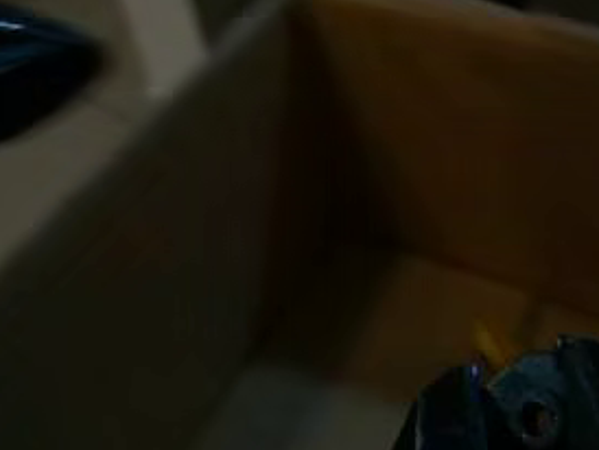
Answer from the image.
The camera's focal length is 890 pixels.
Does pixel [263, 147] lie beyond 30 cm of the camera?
Yes
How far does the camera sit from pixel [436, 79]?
35.1 cm
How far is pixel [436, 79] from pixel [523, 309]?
13.0 cm
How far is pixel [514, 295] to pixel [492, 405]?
33.9 cm
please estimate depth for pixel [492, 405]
9.5 cm
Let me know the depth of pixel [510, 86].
33.3 cm
